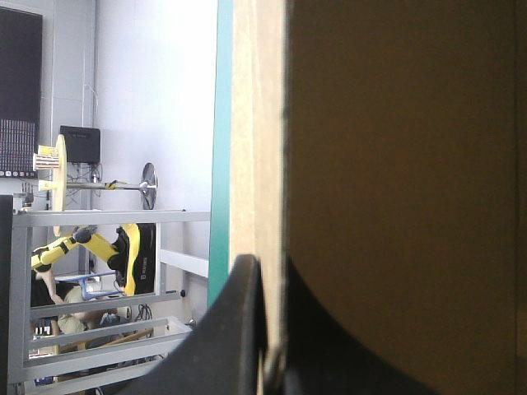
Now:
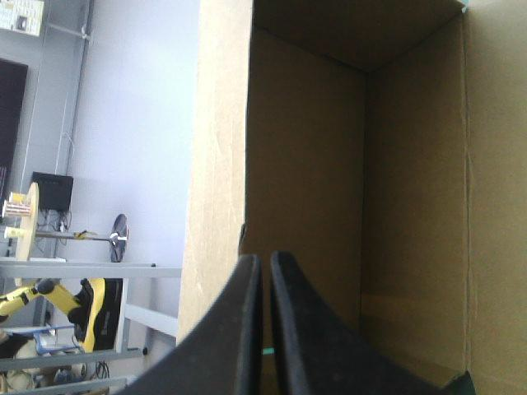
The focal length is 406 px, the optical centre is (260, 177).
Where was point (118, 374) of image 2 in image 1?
[160, 315]
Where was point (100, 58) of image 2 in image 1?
[114, 2]
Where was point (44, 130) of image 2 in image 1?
[66, 83]
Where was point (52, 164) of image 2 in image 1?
[78, 116]
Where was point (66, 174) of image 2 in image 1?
[92, 127]
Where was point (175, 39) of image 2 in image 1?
out of view
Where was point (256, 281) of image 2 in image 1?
on the gripper
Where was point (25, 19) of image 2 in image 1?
out of view
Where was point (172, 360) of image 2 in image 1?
on the gripper
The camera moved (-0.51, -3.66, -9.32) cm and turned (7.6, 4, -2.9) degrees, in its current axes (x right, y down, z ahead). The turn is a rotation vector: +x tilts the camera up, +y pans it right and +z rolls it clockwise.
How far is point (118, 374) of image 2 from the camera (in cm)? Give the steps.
In image 1: (160, 315)
Lens distortion: small
With the camera's turn undone = (160, 315) rotated by (-7.6, -4, 2.9) degrees = (114, 376)
Disparity in x = 114 - 118 = -4 px, too small to triangulate
Depth by eye ≈ 271.6 cm
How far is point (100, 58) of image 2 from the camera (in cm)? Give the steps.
In image 1: (114, 2)
Lens distortion: small
With the camera's turn undone = (114, 2) rotated by (-7.6, -4, 2.9) degrees = (97, 51)
Disparity in y = 51 - 58 = -7 px, too small to triangulate
Depth by eye ≈ 418.3 cm
